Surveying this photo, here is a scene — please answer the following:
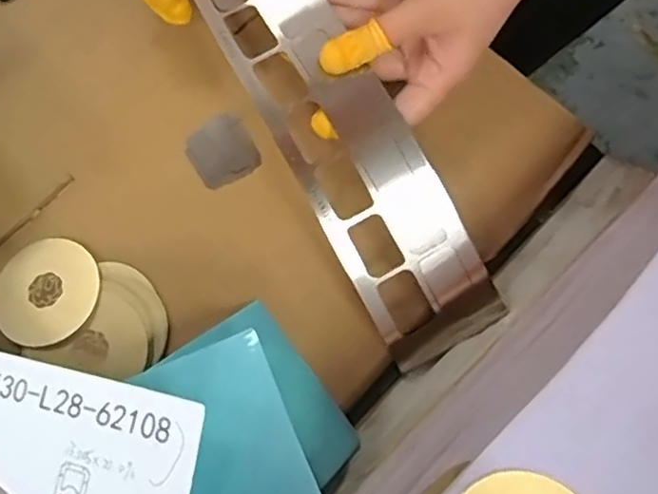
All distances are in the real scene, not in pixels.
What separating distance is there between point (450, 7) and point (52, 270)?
26.0 cm

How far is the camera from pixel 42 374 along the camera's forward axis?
254 millimetres

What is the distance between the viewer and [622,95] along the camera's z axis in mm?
1323

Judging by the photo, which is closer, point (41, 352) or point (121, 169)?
point (41, 352)

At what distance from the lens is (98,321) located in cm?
31.9

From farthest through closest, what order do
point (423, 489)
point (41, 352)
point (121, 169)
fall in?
point (121, 169) → point (41, 352) → point (423, 489)

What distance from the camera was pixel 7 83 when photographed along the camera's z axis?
1.108ft

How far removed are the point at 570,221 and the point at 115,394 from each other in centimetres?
27.0

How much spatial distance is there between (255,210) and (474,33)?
15.5 cm

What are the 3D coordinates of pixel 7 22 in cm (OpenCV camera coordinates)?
(-21.1, -14.7, 34.2)

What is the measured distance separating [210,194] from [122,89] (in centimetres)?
9.2

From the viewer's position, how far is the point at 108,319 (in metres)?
0.320

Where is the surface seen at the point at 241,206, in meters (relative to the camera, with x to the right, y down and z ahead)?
(-0.054, -0.026, 0.351)

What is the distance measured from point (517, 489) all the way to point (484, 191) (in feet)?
0.588

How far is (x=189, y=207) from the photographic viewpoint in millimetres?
346

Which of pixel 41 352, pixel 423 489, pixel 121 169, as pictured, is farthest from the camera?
pixel 121 169

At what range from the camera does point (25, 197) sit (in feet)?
1.083

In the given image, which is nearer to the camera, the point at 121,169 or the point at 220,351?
the point at 220,351

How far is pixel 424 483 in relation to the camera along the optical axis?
0.877 feet

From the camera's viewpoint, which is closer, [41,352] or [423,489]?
[423,489]

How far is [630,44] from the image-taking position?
1.320 metres

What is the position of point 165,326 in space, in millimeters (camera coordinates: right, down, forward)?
(-92, 42, 327)

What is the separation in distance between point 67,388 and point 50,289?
85mm
